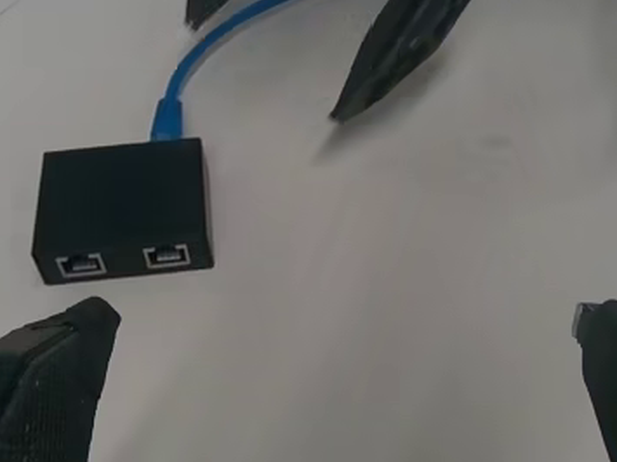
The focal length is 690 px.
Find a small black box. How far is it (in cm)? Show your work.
Position in the image: (124, 211)
Opposite edges: (37, 220), (209, 202)
Span in pixels = √((209 - 37)² + (220 - 202)²) = 173 px
True span ≈ 5.3 cm
Distance from the camera = focal length × true span / span in pixels = 690 × 5.3 / 173 = 21.1 cm
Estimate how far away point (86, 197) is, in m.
0.21
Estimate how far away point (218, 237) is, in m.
0.22
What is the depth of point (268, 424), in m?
0.18
